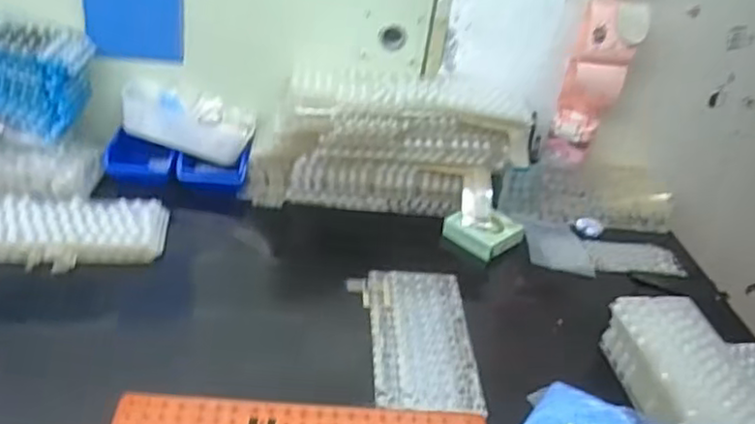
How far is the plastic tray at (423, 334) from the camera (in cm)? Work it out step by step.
Endpoints: (423, 272), (423, 410)
True size ≈ 19.8 cm
Size in pixels = 410 - 272 = 138 px
Focal length ≈ 660 px
Distance from the camera = focal length × true size / size in pixels = 660 × 19.8 / 138 = 94.7 cm
